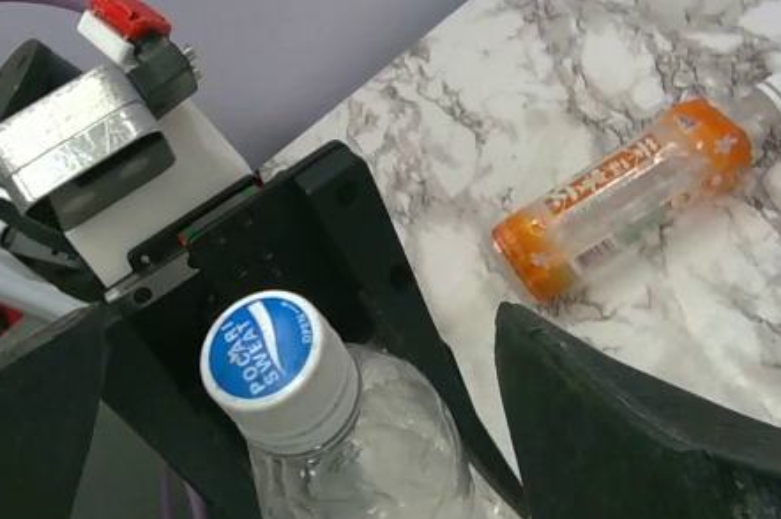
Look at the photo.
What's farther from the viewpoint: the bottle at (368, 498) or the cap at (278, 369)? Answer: bottle
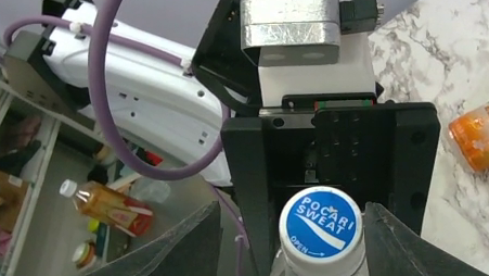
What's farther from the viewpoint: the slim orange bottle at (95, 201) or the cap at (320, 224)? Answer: slim orange bottle
